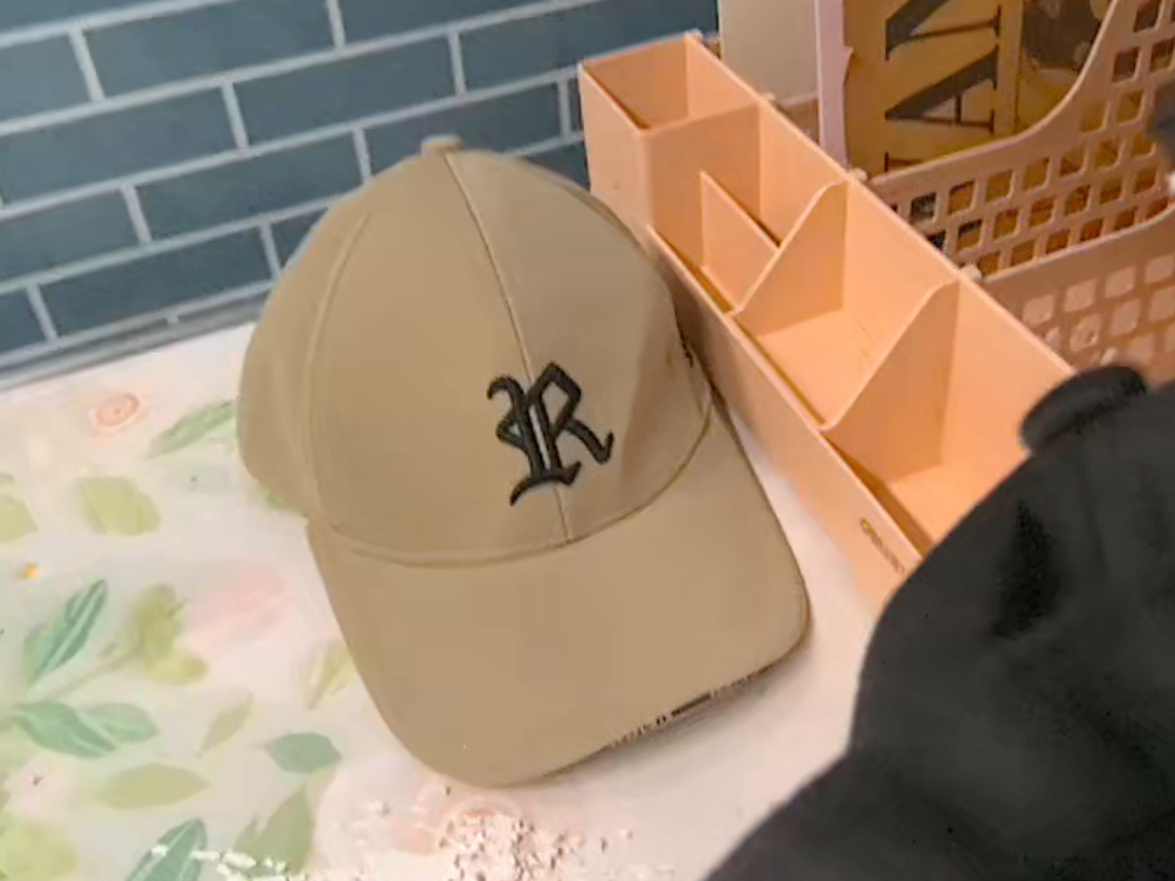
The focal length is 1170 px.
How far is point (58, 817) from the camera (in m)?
0.399
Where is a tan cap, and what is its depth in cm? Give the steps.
Pixel: (480, 414)
Opposite edges: (363, 188), (634, 731)
Span in the image = sqrt((634 - 363)**2 + (731 - 188)**2) = 607 px
True span ~ 21.4 cm
Distance from the camera = focal length * true span / span in the image = 1170 * 21.4 / 607 = 41.2 cm
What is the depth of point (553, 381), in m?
0.428
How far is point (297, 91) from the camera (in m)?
0.647
